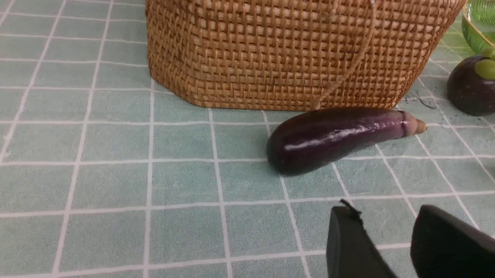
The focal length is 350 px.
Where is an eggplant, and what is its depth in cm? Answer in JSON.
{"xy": [332, 137], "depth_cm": 25.9}
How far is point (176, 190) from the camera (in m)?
0.240
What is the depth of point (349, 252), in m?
0.084
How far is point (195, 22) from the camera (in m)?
0.245
